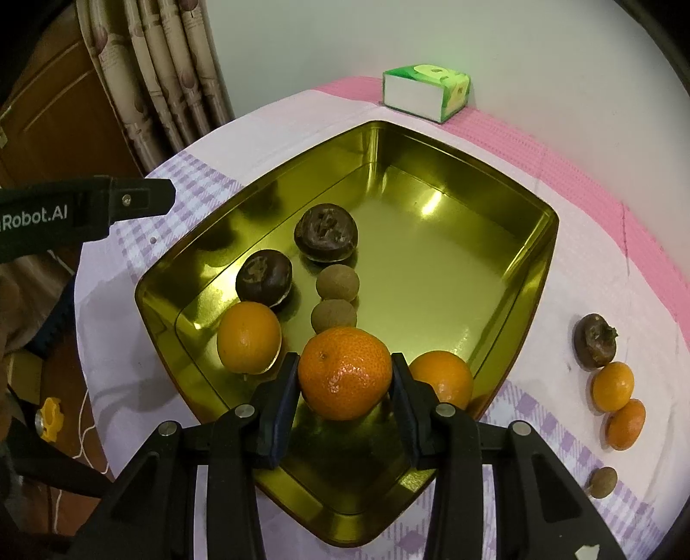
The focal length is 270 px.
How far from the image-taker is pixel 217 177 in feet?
0.790

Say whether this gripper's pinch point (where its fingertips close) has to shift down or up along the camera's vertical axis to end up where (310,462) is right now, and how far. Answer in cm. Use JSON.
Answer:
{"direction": "down", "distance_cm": 5.3}

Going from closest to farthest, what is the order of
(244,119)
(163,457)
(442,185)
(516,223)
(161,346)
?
(163,457) → (161,346) → (516,223) → (442,185) → (244,119)

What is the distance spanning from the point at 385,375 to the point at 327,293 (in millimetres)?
65

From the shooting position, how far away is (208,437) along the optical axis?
0.068 m

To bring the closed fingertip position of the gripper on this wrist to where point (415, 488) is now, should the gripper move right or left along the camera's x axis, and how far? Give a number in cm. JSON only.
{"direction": "right", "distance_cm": 2.6}

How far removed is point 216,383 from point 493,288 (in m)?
0.190

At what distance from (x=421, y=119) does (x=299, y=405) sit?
1.203 ft

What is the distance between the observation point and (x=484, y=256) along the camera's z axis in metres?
0.176

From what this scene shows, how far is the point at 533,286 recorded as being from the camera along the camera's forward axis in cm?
12.4

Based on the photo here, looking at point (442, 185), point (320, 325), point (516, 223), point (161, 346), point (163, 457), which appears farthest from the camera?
point (442, 185)

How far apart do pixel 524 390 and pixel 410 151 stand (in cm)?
20.2

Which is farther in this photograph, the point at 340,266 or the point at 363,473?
the point at 340,266

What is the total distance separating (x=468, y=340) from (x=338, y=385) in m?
0.095

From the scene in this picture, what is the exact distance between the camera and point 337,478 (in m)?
0.113

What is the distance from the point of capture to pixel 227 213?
0.496 ft

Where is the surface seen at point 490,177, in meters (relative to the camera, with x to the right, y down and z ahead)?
(0.111, -0.087, 0.164)

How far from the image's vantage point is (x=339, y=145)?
0.187 metres

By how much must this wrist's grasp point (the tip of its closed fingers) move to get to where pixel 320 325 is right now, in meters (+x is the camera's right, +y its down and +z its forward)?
(-0.013, -0.019, 0.009)

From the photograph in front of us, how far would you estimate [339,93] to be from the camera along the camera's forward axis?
354mm

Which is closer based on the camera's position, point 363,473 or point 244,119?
point 363,473

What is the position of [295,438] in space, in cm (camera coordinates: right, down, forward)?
(-2.5, 7.8, 12.5)

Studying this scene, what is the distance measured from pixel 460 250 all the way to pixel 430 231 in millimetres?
27

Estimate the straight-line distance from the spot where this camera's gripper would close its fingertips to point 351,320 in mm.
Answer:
24

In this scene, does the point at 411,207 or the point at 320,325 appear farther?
the point at 411,207

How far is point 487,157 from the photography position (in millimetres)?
249

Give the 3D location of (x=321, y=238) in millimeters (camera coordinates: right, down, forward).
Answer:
(-13, -34, 163)
